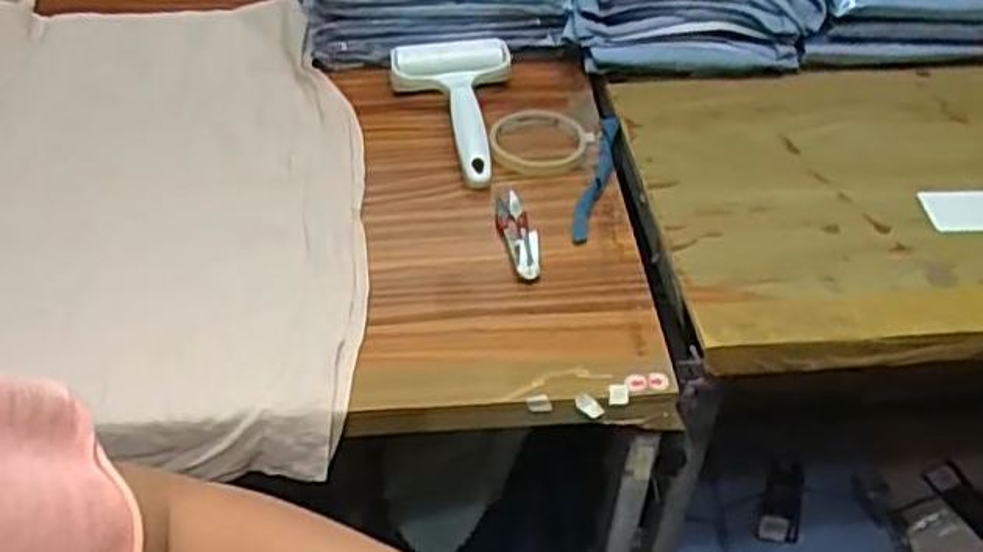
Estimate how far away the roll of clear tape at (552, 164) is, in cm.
81.2
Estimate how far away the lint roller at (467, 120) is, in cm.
82.5
